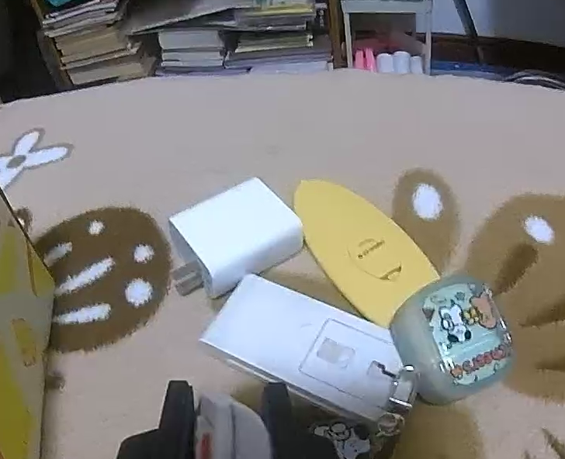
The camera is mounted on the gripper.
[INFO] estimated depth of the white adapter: 0.263 m
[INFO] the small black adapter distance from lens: not visible
